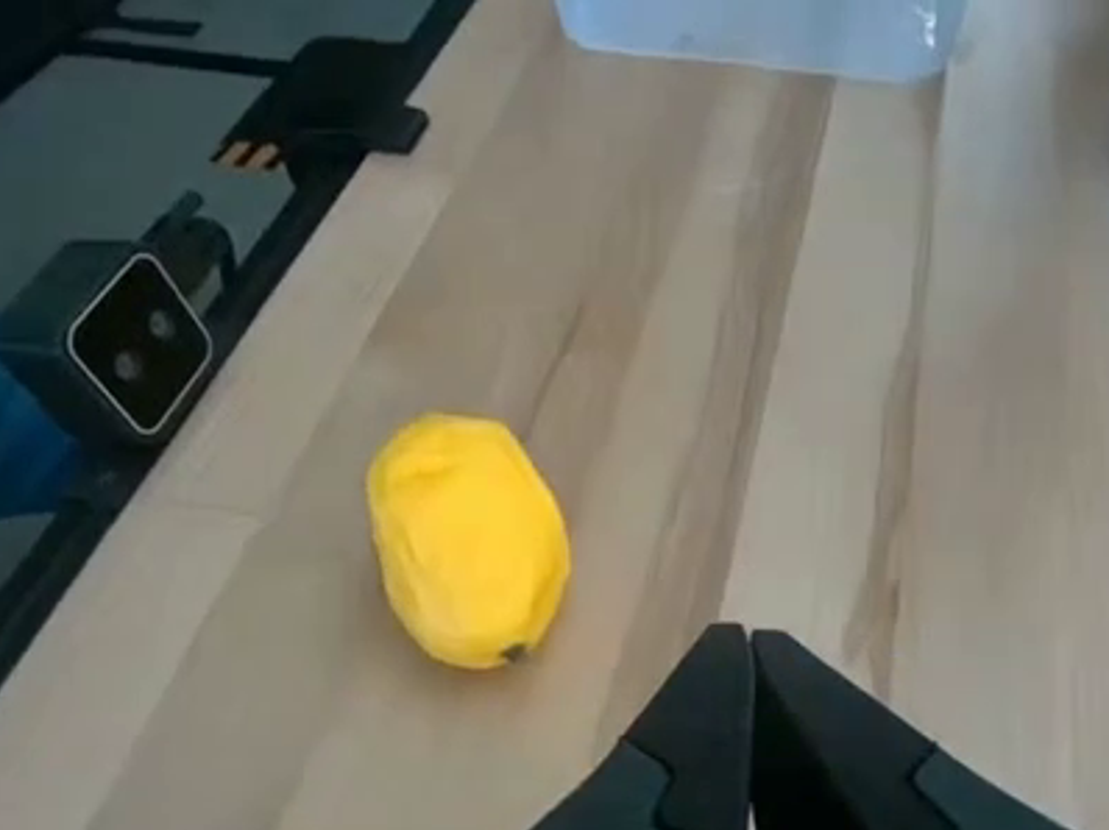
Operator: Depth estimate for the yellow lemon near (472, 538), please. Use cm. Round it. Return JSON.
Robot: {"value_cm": 21}
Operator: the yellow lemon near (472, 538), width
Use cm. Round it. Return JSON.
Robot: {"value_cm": 5}
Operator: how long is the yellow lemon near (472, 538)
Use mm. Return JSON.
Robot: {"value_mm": 66}
